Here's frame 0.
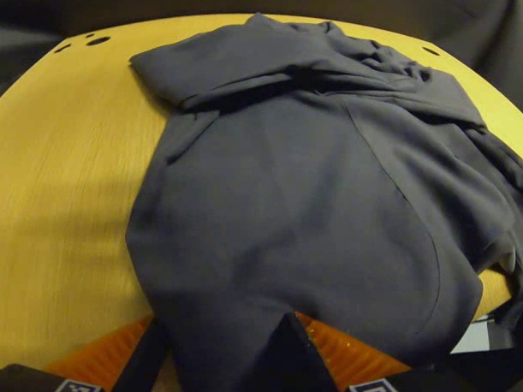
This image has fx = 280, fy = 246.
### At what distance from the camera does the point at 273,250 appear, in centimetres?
around 17.1cm

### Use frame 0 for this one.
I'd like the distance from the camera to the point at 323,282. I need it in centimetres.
around 16.0cm

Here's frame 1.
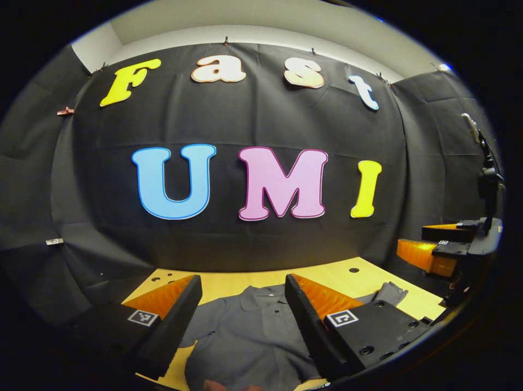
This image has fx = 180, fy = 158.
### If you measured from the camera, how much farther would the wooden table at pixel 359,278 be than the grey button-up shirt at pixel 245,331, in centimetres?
around 28.7cm

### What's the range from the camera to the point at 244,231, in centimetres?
around 68.5cm

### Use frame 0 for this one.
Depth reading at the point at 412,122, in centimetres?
around 24.5cm

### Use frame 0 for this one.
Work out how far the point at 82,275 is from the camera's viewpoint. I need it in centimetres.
around 15.1cm

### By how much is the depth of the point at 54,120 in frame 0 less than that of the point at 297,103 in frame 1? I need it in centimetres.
39.1cm

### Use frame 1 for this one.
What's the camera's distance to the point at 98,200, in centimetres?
around 52.4cm

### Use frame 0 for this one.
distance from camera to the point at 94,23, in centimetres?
around 45.2cm

